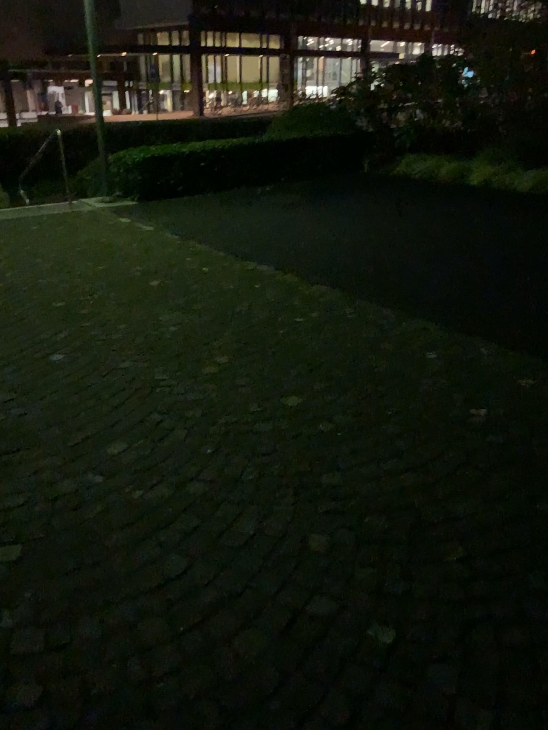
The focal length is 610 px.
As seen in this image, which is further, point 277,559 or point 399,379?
point 399,379

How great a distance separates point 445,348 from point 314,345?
822mm

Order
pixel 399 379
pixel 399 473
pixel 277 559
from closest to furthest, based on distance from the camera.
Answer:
1. pixel 277 559
2. pixel 399 473
3. pixel 399 379

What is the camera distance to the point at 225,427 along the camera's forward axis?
2.93 metres

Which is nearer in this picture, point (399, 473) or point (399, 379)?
point (399, 473)

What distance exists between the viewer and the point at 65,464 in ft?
8.70

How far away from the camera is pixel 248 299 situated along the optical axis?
462 centimetres

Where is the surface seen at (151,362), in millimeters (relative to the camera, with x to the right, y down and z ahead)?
(-723, 31, 3621)

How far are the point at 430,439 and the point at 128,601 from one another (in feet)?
5.07

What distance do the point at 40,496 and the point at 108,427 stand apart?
1.84ft

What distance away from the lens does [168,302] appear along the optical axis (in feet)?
15.0

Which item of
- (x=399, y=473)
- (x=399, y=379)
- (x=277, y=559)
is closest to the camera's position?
(x=277, y=559)

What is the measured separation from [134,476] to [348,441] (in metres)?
0.97

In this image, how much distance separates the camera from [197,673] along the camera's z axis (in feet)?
5.63

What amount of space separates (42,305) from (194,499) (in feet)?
9.04

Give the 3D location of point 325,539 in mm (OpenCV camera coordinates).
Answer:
(191, 662, 2211)

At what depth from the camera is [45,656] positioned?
1.76 metres

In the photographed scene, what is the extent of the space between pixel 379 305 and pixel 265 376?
147 centimetres

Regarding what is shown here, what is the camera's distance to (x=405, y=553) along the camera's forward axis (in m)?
2.14

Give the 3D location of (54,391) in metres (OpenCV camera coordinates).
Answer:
(-1.18, 0.18, 3.29)

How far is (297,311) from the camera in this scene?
4.41 m

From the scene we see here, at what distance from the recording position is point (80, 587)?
6.56ft
